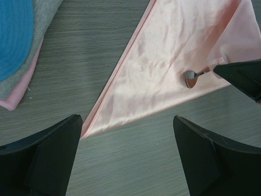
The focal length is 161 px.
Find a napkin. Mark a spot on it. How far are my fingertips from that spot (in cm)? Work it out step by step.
Where the fingertips would meet: at (127, 118), depth ≈ 14.9 cm
Napkin: at (163, 61), depth ≈ 34.2 cm
Ahead = object depth - fingertip depth = 34.2 - 14.9 = 19.3 cm
Right of the fingertips ≈ 7.3 cm
Down from the fingertips ≈ -9.8 cm
Straight-line distance = √(ahead² + right² + down²) = √(19.3² + 7.3² + (-9.8)²) = 22.8 cm
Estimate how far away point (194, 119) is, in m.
0.383
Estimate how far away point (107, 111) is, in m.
0.304
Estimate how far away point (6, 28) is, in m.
0.216
